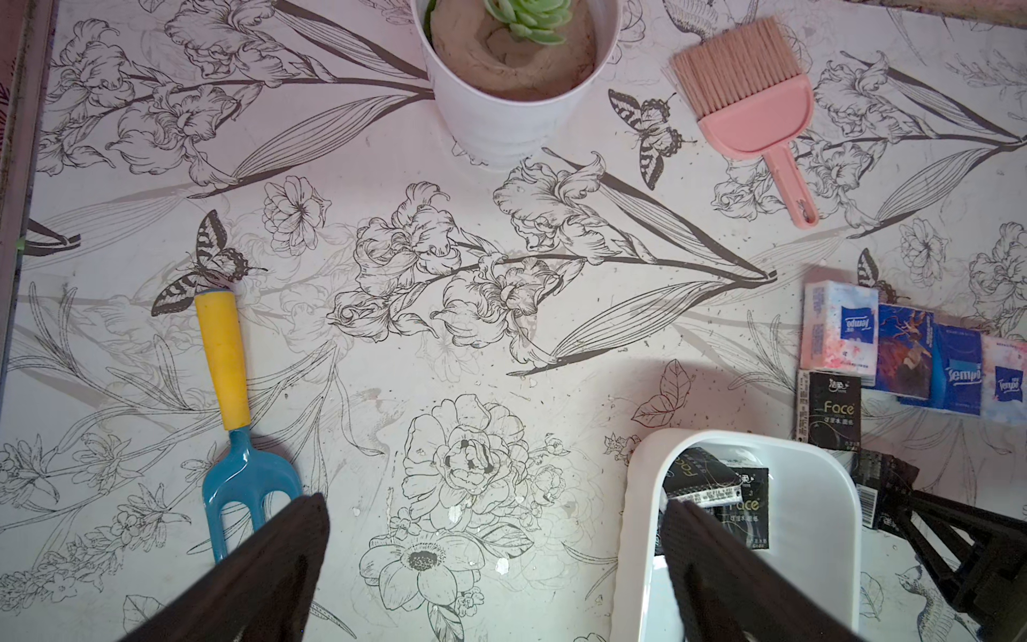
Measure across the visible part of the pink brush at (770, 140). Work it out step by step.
Actual size ≈ 19.6 cm
Edge pixels: (723, 33), (809, 228)
Size in pixels = √((809 - 723)² + (228 - 33)²) = 213 px
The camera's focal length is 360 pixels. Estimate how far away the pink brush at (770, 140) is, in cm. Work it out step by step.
Distance = focal length × actual size / size in pixels = 360 × 19.6 / 213 = 33.1 cm
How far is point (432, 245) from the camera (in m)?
0.318
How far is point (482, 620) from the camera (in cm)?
29.7
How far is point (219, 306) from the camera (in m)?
0.279
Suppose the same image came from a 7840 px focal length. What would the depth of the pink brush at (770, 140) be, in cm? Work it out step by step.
Distance = focal length × actual size / size in pixels = 7840 × 19.6 / 213 = 721.4 cm
